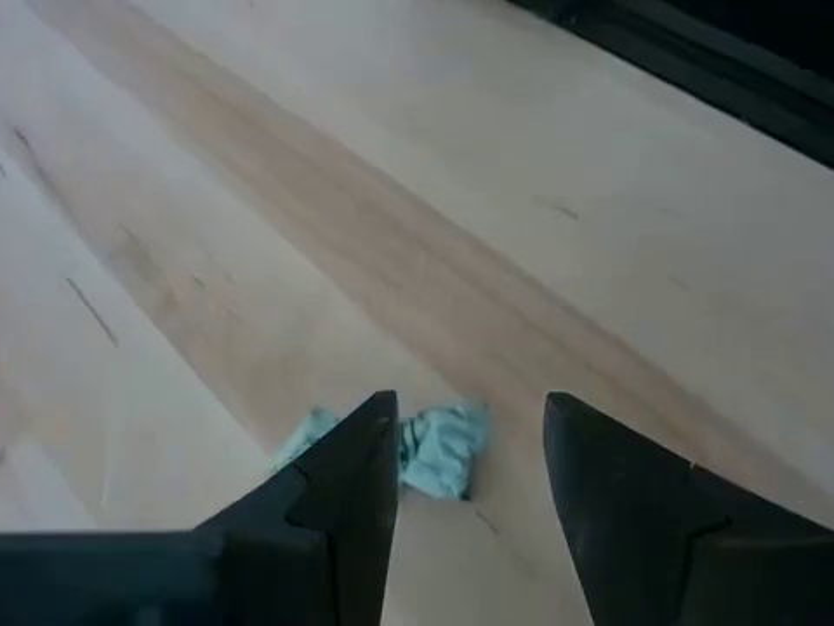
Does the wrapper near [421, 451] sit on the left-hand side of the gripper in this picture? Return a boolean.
True
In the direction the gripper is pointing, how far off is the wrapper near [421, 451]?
1.1 cm
